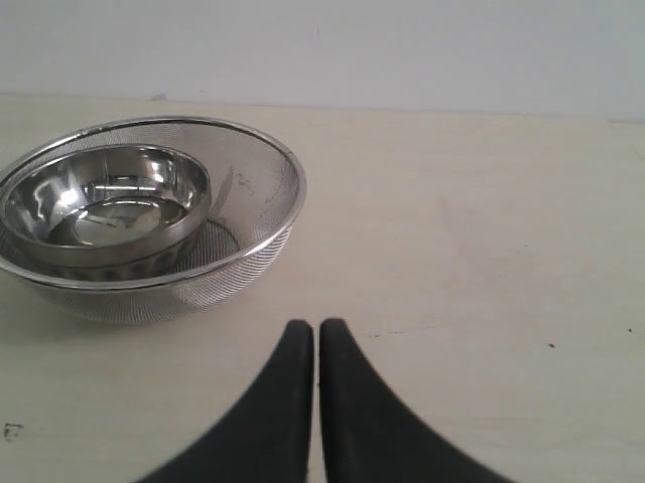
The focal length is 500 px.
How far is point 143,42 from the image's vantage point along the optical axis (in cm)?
63.1

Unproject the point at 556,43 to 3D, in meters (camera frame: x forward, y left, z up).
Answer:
(0.608, -0.285, 0.213)

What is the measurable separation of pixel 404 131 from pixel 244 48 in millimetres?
227

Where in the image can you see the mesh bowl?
(256, 217)

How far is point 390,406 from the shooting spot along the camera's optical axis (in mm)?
79

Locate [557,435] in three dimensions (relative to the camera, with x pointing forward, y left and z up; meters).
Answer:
(0.284, -0.134, -0.122)

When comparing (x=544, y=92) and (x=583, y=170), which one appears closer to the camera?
(x=583, y=170)

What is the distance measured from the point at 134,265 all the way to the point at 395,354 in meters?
0.18

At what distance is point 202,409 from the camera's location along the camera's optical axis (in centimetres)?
29.1

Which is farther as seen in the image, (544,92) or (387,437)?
(544,92)

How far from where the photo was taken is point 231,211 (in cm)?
44.1

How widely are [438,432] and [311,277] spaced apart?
148mm

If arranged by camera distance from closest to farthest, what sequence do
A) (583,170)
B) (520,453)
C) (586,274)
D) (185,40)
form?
(520,453)
(586,274)
(583,170)
(185,40)

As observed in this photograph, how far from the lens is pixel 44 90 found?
0.67 meters

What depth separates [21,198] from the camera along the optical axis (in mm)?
357

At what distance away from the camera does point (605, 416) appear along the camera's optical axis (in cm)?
29.5

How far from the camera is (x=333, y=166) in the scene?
0.54 m

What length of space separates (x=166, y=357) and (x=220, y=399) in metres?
0.05
